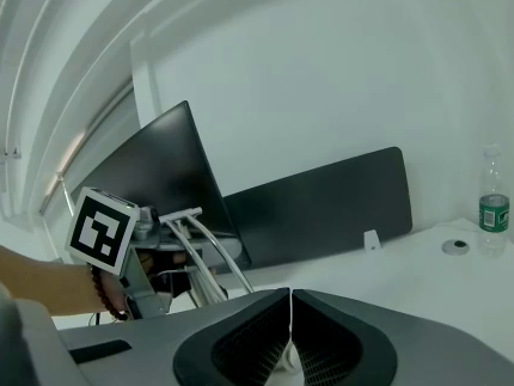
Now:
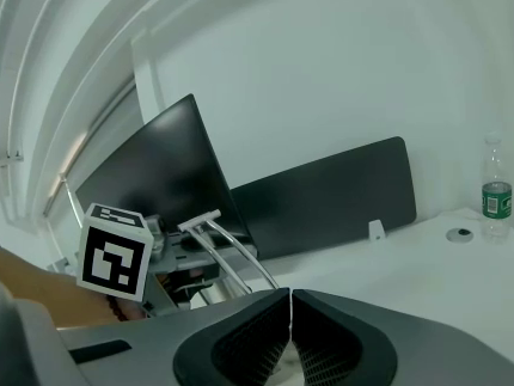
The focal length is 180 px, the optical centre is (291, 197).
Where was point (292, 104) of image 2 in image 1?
[290, 111]
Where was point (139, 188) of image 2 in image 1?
[135, 189]
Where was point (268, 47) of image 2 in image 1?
[267, 53]
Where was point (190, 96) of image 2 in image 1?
[185, 102]
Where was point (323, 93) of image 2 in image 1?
[321, 101]
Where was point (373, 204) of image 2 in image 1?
[369, 214]
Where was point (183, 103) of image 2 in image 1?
[178, 109]
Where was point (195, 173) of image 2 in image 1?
[189, 176]
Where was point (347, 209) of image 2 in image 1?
[342, 218]
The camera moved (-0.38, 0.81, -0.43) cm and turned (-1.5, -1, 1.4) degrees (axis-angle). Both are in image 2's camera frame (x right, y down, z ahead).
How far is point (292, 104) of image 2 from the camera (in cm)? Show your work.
In image 1: (290, 111)
Lens distortion: too large to triangulate
Depth by eye ≈ 46.3 cm
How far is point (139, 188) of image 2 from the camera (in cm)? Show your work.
In image 1: (135, 189)
Lens distortion: too large to triangulate
Depth by eye ≈ 35.7 cm
